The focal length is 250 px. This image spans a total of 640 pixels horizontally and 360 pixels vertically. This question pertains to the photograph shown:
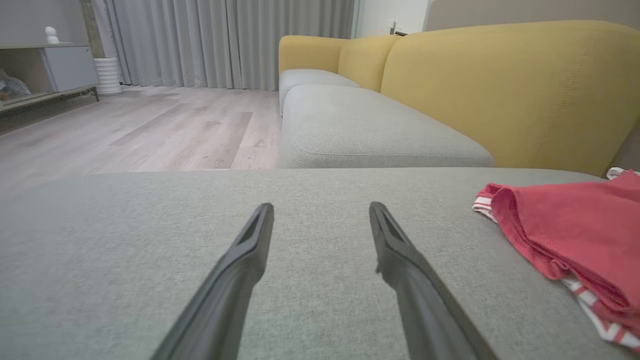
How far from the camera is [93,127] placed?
159.1 cm

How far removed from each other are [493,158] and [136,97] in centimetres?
308.4

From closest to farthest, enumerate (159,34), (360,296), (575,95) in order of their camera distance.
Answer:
(360,296) → (575,95) → (159,34)

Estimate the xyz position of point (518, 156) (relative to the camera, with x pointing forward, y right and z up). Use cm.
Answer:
(63.9, 53.4, 9.0)

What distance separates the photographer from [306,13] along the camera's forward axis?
9.769ft

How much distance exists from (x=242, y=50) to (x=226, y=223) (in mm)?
3502

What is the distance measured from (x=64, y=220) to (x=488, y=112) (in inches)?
37.37

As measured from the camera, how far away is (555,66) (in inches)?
21.40

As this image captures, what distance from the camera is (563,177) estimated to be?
1.403 feet

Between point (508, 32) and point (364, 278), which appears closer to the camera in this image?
point (364, 278)

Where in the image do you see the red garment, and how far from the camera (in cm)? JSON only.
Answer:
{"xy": [569, 234], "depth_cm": 20.6}

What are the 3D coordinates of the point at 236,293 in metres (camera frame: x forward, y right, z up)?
(0.068, -0.023, -0.029)

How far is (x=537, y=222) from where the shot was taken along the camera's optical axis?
0.217m

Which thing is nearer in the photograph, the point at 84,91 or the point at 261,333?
the point at 261,333

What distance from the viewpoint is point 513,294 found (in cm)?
18.1

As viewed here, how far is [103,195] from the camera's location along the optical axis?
0.280 meters

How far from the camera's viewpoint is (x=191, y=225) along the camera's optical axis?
232 millimetres

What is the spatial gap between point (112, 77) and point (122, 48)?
802 mm
